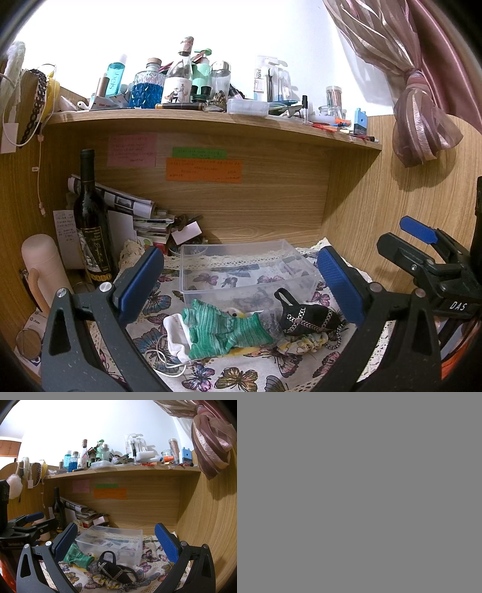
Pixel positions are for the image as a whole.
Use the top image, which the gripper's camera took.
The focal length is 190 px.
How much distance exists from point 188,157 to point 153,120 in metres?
0.22

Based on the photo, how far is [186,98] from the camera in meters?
0.28

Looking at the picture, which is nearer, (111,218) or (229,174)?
(111,218)

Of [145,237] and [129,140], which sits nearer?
[145,237]

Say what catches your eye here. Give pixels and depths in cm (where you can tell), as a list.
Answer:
- shelf (211, 118): 26.5 cm
- pink flask (45, 271)
- wine bottle (90, 223): 23.9 cm
- clear plastic box (247, 269)
- butterfly cloth (211, 377)
- floral scrunchie (302, 344): 19.3 cm

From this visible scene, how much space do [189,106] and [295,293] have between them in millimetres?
382

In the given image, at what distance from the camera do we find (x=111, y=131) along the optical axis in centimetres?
37.1

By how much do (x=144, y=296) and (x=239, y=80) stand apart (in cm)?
55.9

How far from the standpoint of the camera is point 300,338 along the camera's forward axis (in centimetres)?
20.4

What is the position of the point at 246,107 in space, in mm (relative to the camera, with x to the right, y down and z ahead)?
(8, -131, 257)

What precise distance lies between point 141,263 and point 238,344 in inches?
7.40

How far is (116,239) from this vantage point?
34.3 cm

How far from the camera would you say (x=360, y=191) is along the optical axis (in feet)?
1.52

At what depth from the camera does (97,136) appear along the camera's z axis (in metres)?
0.38

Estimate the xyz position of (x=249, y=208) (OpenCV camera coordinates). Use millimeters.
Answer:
(25, 41, 557)

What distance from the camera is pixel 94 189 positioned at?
0.846 feet

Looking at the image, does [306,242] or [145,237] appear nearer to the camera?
[145,237]

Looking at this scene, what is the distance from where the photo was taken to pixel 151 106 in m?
0.27
